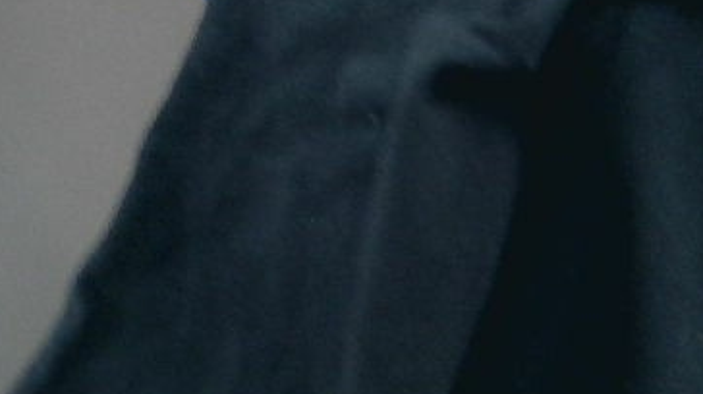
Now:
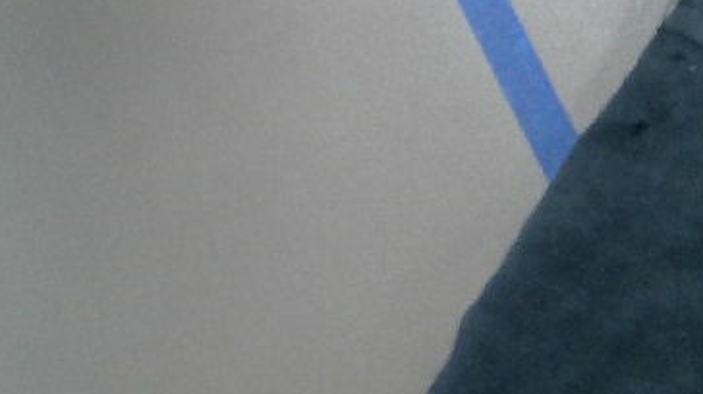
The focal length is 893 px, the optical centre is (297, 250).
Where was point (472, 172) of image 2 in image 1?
[160, 18]
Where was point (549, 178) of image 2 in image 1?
[214, 11]
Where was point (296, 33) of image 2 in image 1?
out of view
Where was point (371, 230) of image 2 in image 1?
[100, 77]
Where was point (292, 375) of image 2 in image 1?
[67, 197]
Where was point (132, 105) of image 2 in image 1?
out of view
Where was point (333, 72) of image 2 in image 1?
out of view
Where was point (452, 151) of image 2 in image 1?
[144, 4]
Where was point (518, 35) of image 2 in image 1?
out of view
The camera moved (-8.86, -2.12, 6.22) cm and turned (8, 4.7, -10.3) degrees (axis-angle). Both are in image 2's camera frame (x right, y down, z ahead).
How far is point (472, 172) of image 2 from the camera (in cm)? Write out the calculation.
Same point in image 1: (160, 18)
Lens distortion: small
Without the rotation = (160, 18) rotated by (-8, -4.7, 10.3) degrees = (121, 118)
Shift in x = 121 - 472 = -351 px
Pixels from centre = 121 - 297 = -176 px
Depth = (focal length × move right - pixels from centre × move ahead) / shift = (893 × (-8.86) - (-176) × 6.22) / (-351) = (-7911.98 - (-1094.72)) / (-351) = -6817.26 / (-351) = 19.4 cm
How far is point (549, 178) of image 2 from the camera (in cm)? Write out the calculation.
Same point in image 1: (214, 11)
Lens distortion: small
Without the rotation = (214, 11) rotated by (-8, -4.7, 10.3) degrees = (175, 121)
Shift in x = 175 - 549 = -374 px
Pixels from centre = 175 - 297 = -122 px
Depth = (focal length × move right - pixels from centre × move ahead) / shift = (893 × (-8.86) - (-122) × 6.22) / (-374) = (-7911.98 - (-758.84)) / (-374) = -7153.14 / (-374) = 19.1 cm
